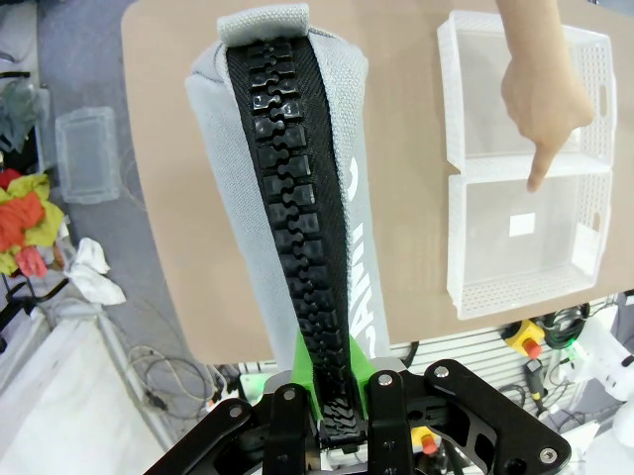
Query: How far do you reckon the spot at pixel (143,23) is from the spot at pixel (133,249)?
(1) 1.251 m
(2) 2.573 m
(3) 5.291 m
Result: 1
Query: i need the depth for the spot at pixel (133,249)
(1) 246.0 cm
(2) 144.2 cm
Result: 2
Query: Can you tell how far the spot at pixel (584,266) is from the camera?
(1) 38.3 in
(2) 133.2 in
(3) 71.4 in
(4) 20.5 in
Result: 4
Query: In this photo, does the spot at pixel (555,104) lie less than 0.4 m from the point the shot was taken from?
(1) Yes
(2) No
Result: 1
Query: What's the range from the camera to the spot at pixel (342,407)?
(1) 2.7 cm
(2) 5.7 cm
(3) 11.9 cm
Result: 3
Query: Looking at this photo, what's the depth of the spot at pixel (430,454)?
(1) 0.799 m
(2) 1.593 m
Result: 1
